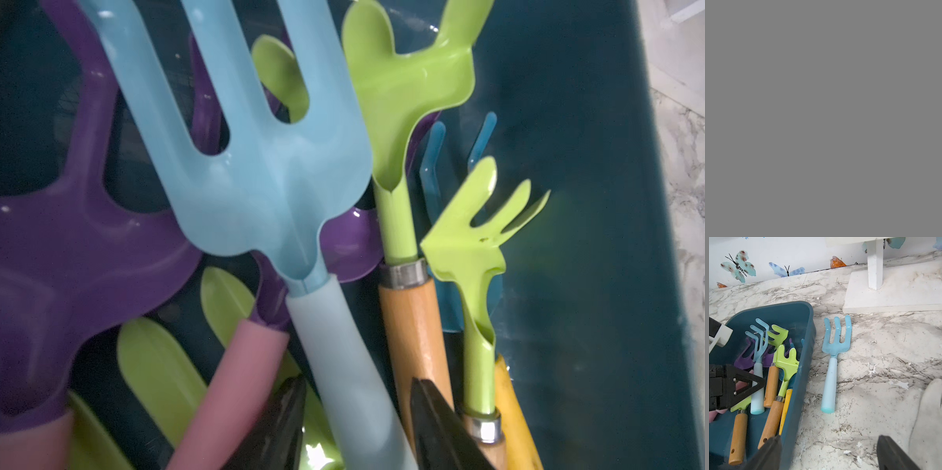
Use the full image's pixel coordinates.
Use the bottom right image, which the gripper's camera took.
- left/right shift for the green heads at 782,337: left 10.3 centimetres
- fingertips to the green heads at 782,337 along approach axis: 27.7 centimetres
